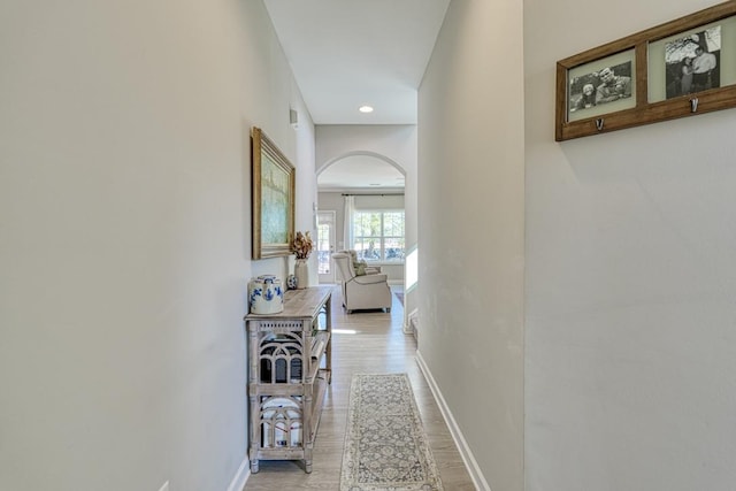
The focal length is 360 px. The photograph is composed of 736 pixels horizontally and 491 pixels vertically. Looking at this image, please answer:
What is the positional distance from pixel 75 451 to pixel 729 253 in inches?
57.3

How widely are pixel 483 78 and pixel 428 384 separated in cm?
240

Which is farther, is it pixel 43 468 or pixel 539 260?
pixel 539 260

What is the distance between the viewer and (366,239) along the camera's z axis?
10516 millimetres

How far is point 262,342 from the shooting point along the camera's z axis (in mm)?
1985

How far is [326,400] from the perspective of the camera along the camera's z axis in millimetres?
2809

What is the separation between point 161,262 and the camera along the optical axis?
110 centimetres

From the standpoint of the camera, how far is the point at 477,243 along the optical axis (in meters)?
1.78

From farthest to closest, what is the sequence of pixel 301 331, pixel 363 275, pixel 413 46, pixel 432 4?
pixel 363 275
pixel 413 46
pixel 432 4
pixel 301 331

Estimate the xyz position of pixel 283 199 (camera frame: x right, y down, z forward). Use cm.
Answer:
(-63, -34, 267)

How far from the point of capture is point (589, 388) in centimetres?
101

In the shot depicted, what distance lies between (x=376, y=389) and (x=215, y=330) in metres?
1.84

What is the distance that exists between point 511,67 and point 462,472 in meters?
1.98

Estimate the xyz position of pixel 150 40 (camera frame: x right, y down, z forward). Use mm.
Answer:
(-626, -588, 1025)

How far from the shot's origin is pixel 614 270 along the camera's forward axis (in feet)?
3.15

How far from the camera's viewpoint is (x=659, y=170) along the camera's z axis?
870 millimetres

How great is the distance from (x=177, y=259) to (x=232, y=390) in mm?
840

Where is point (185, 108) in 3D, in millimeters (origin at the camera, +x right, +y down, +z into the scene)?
(-636, -478, 1247)

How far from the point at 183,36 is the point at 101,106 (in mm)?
556

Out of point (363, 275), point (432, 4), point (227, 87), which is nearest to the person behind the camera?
point (227, 87)

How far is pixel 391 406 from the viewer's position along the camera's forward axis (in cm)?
267

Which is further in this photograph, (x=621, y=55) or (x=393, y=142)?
(x=393, y=142)

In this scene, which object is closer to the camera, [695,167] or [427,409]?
[695,167]
